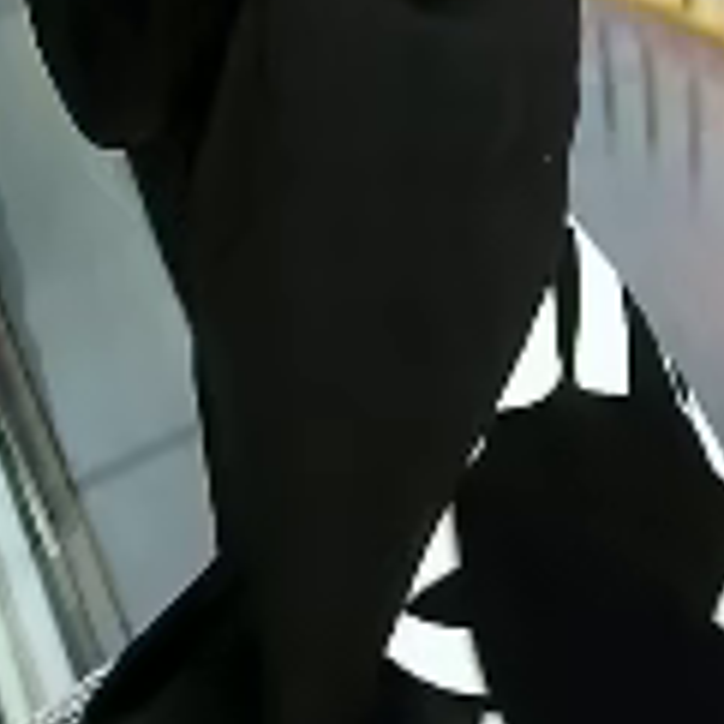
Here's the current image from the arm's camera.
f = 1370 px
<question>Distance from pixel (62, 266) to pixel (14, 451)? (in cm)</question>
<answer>Approximately 14.8 cm</answer>
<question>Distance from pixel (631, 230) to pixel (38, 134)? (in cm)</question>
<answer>Approximately 41.1 cm</answer>
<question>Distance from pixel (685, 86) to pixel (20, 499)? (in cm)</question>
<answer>Approximately 44.8 cm</answer>
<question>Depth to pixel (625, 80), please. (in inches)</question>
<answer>Approximately 33.2 in</answer>
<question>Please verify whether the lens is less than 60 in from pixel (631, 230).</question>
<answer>Yes</answer>
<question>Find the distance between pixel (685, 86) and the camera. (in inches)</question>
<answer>Approximately 32.6 in</answer>
